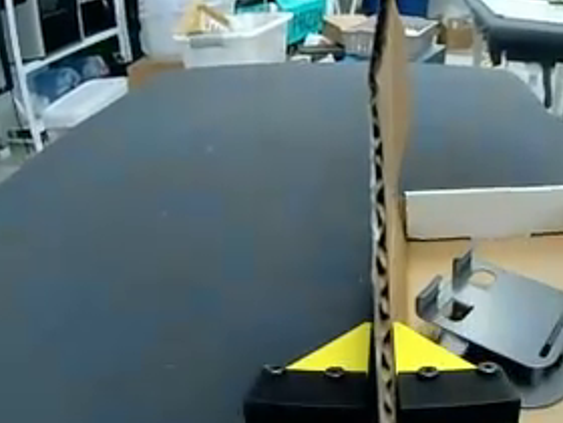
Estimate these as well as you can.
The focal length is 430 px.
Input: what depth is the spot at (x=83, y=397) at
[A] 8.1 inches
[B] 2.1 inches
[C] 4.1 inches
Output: [A]
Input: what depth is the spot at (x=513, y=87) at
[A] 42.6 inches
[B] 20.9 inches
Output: [B]
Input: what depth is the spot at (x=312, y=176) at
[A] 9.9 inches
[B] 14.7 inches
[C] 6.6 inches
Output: [B]
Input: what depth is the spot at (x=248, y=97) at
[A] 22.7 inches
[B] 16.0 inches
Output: [A]
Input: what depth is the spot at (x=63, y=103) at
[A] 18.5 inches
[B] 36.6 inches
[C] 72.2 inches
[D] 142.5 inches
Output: [C]
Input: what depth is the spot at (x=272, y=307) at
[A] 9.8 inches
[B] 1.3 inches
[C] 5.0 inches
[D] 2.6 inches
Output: [A]
